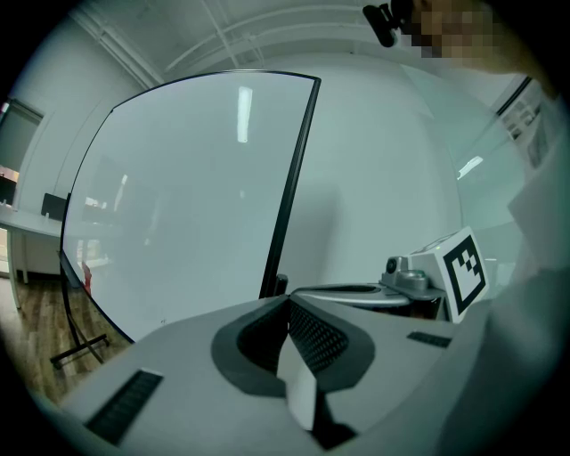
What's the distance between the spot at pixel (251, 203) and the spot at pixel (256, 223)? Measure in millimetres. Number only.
104
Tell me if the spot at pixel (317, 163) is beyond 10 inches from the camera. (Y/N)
Y
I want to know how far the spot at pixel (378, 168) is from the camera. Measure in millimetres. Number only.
561
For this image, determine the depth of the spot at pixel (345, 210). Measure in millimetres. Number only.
561
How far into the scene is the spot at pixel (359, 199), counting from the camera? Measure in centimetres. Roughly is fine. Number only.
56
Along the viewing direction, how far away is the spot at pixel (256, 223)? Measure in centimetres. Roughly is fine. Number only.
62
